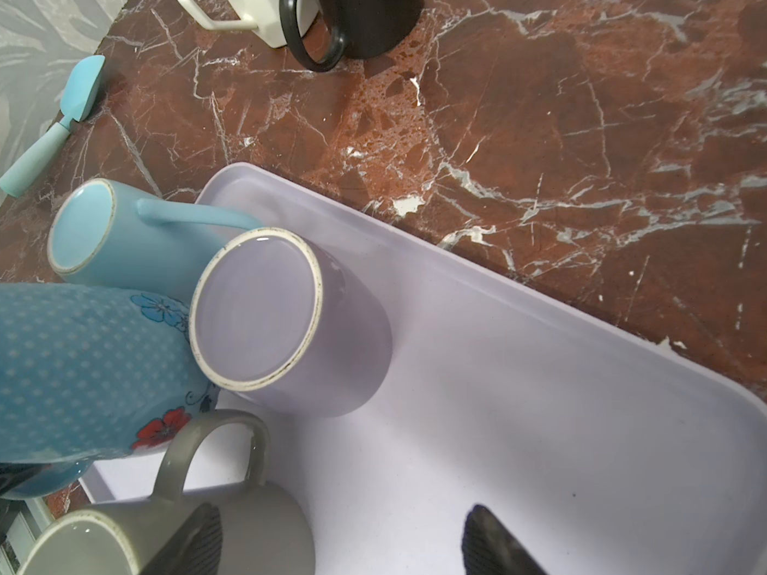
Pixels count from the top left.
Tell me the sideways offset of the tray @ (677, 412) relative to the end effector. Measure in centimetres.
Something like 15.5 cm to the right.
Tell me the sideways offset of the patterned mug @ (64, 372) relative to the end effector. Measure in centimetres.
Something like 10.0 cm to the left.
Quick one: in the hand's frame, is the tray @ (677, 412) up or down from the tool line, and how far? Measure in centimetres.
You'd move 2.5 cm down.
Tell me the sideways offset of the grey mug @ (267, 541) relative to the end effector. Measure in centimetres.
Something like 3.2 cm to the left.
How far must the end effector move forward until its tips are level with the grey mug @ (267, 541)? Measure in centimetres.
Around 5.5 cm forward.
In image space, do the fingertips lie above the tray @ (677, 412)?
No.
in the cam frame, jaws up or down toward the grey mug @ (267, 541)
That's a move down.
